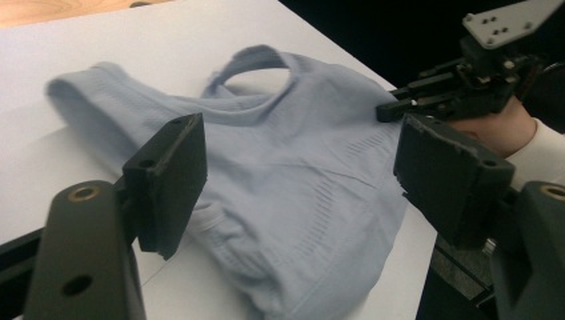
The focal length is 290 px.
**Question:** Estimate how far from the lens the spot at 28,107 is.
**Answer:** Close to 25.6 cm.

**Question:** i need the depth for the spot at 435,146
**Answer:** Roughly 8.9 cm.

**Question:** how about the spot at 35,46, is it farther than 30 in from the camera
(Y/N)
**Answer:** N

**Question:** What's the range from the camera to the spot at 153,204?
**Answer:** The depth is 7.5 cm.

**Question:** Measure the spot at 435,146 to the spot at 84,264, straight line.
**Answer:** Close to 9.4 cm.

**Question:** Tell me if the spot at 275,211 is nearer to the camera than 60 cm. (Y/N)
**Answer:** Y

